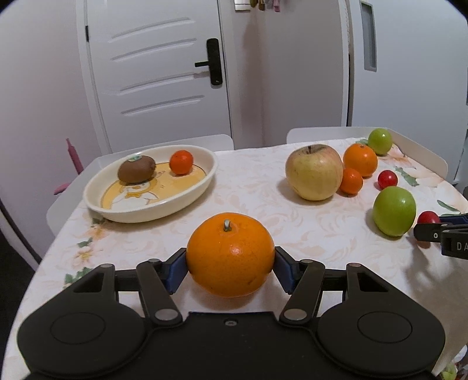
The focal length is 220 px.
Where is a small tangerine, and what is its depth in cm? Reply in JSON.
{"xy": [181, 162], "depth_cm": 31.1}
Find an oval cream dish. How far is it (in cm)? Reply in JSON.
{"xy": [187, 195], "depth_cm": 23.1}
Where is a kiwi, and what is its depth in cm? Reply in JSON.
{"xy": [136, 169], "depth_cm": 29.9}
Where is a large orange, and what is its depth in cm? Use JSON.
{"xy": [230, 254], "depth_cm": 11.8}
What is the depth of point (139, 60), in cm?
91.7
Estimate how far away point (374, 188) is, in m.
0.262
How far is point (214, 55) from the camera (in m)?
0.953
